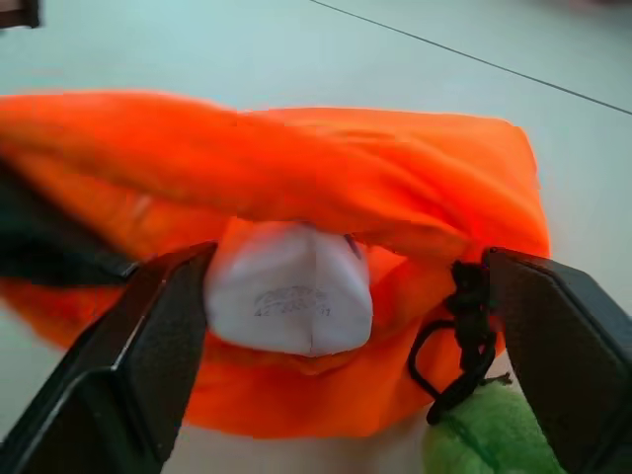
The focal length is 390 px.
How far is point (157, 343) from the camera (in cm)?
6.7
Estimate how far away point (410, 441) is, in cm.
12.4
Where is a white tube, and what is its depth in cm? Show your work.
Position in the image: (287, 296)
Edge pixels: (207, 276), (371, 299)
Apparent size = √((371 − 207)² + (299 − 276)²) = 166 px
Real size ≈ 3.9 cm
Depth = focal length × real size / apparent size = 390 × 3.9 / 166 = 9.2 cm
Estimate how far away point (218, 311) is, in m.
0.092
